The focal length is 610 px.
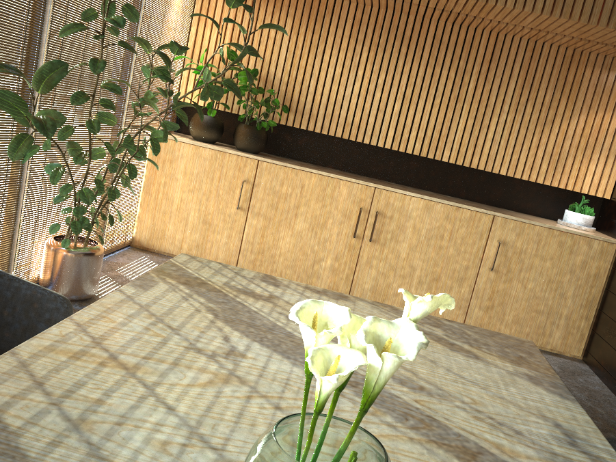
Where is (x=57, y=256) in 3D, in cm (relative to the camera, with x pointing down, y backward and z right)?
(19, -453, -187)

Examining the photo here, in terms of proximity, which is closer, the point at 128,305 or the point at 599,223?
the point at 128,305

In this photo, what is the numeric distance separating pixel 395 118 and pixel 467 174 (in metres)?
1.05

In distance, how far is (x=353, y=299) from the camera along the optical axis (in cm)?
299

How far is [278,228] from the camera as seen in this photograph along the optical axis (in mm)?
6359

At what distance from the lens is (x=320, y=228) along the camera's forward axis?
20.7ft

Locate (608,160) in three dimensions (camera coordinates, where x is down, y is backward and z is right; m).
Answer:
(-0.74, -6.44, 3.19)

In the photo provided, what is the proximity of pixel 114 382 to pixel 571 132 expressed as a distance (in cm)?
602

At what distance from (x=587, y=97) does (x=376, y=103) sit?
2202mm

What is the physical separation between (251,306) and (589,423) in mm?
1333

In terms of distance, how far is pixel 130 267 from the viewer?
585 cm

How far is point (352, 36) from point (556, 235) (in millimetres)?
2979

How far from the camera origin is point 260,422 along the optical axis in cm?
160

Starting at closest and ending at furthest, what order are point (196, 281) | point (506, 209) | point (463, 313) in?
point (196, 281)
point (463, 313)
point (506, 209)

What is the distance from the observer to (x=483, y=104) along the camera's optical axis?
6.51 metres

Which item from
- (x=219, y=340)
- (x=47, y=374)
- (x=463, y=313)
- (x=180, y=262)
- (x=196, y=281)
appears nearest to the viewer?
(x=47, y=374)

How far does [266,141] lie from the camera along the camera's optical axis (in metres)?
6.51

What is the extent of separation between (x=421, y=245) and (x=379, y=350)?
5.26 meters

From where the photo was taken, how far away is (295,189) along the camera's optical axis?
6.28 m

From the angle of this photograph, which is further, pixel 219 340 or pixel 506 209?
pixel 506 209

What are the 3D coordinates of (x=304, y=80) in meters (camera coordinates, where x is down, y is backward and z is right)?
(-1.66, -6.69, -0.04)

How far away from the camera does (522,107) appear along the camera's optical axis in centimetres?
647

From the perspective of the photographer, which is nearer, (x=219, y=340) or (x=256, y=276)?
(x=219, y=340)
